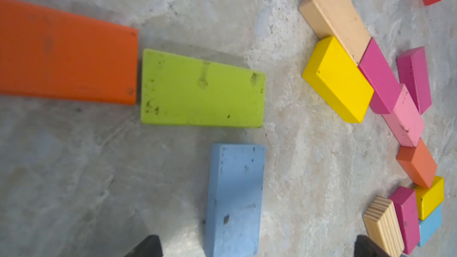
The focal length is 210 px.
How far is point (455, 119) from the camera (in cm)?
29.1
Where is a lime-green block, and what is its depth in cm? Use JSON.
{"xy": [202, 89], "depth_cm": 9.5}
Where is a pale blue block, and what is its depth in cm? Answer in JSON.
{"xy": [236, 204], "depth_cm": 10.9}
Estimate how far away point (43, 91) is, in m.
0.069
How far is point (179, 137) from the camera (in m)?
0.106
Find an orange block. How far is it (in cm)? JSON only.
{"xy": [47, 47], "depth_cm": 6.9}
